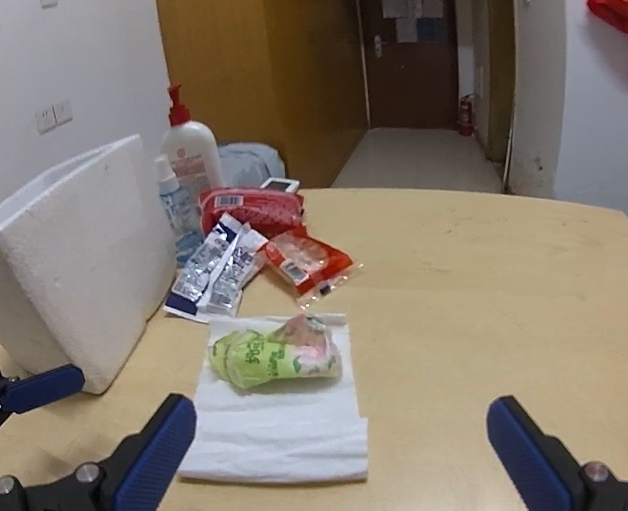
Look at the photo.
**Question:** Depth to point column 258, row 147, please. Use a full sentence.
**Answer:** From the lens, point column 258, row 147 is about 1.651 meters away.

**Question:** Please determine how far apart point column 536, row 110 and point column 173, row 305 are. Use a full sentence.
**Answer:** In the real scene, point column 536, row 110 and point column 173, row 305 are separated by 1.857 meters, point to point.

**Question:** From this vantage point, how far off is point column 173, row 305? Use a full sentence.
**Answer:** Point column 173, row 305 lies at roughly 0.314 meters from the camera.

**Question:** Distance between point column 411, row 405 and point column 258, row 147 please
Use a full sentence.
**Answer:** The real-world distance between point column 411, row 405 and point column 258, row 147 is approximately 1.614 meters.

